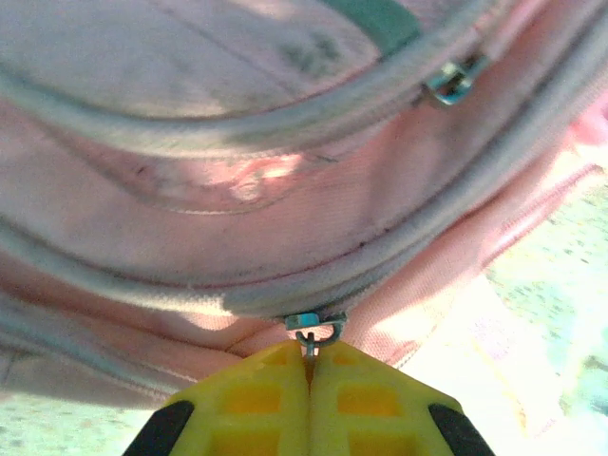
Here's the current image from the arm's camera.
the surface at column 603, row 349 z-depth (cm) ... 21.1
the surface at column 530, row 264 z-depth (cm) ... 20.6
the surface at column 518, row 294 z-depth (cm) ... 20.3
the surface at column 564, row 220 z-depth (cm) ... 21.2
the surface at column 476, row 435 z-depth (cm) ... 5.5
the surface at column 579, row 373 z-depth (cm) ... 20.7
